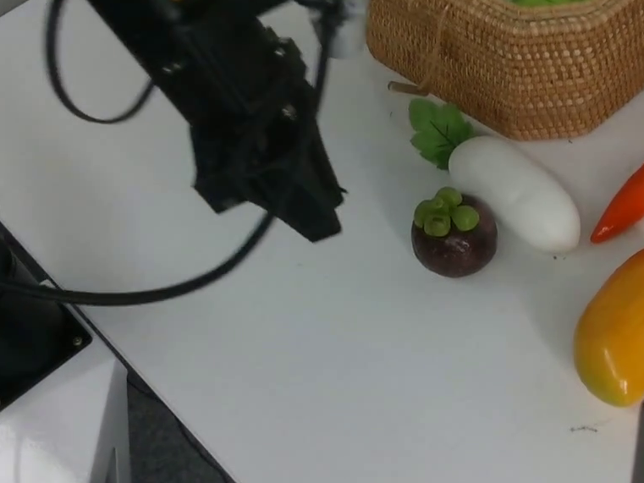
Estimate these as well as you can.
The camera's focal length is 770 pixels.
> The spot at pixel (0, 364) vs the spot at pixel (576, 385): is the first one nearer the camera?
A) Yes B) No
B
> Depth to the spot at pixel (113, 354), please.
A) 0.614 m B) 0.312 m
A
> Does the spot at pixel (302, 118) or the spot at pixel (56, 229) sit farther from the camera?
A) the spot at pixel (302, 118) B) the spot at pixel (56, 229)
B
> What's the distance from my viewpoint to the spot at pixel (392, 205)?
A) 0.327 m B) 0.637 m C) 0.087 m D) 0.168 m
B
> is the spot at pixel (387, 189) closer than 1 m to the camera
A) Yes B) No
A
